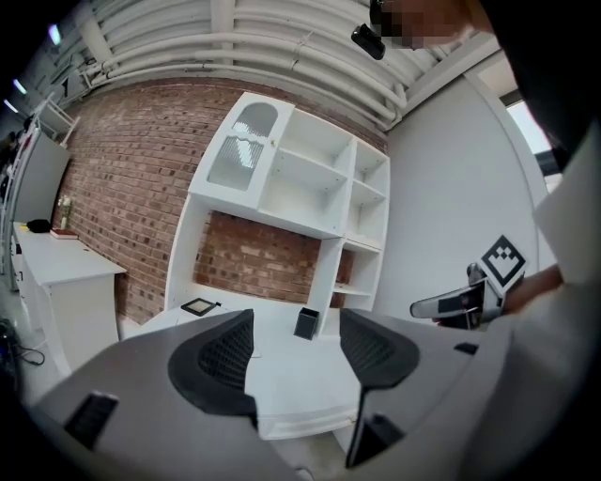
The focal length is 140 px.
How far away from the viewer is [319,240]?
0.963m

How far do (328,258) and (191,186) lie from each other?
726mm

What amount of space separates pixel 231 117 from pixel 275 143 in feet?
0.897

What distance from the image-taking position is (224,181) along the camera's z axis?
20.47 inches

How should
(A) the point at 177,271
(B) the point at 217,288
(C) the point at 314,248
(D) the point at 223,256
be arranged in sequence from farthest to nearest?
(C) the point at 314,248 > (D) the point at 223,256 > (B) the point at 217,288 > (A) the point at 177,271

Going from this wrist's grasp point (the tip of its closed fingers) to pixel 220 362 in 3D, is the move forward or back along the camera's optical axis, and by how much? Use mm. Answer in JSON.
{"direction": "back", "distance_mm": 58}

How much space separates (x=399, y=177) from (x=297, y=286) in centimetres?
128.1

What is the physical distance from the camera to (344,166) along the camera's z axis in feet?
2.542

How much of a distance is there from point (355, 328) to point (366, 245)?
0.705 metres

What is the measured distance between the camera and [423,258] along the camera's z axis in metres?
0.749

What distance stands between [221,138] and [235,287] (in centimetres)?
81.3

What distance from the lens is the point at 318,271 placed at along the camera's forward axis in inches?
31.96

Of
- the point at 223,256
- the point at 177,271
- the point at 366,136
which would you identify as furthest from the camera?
the point at 366,136

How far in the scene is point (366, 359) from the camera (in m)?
0.061

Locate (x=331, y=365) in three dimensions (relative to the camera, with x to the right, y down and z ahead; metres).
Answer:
(0.114, 0.465, 0.417)

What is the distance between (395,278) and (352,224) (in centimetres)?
52.8

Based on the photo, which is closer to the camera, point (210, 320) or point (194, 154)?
point (210, 320)

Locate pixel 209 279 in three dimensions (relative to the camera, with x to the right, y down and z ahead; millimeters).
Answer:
(-553, 240, 770)

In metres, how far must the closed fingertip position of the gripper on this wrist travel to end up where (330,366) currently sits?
0.518

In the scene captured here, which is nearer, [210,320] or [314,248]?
[210,320]

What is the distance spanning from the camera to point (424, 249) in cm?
75.8

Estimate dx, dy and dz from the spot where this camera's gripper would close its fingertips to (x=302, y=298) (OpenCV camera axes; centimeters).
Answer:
(1.1, 33.7, 80.5)

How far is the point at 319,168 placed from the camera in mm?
685

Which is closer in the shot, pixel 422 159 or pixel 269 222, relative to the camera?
pixel 269 222

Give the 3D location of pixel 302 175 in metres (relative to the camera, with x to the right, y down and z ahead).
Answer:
(0.016, -0.378, 0.777)

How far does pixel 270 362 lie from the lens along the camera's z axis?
0.386 metres

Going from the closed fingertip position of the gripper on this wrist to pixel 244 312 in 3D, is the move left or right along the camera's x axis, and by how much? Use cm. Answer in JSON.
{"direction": "left", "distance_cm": 4.6}
